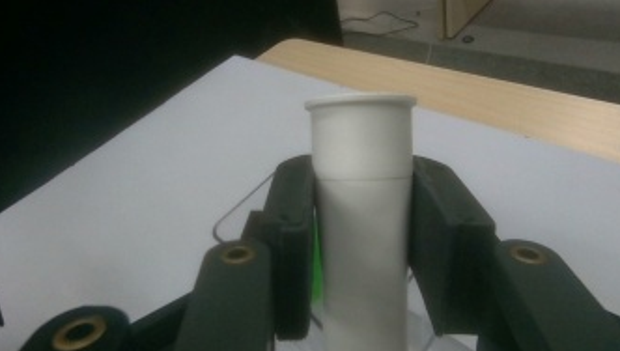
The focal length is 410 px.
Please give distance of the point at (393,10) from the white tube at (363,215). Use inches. 89 inches
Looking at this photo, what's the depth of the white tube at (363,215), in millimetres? 78 millimetres
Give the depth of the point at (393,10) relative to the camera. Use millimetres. 2108 millimetres
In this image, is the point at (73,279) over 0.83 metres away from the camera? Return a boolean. false
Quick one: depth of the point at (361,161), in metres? 0.08 metres
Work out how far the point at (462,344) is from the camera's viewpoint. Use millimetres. 230 millimetres
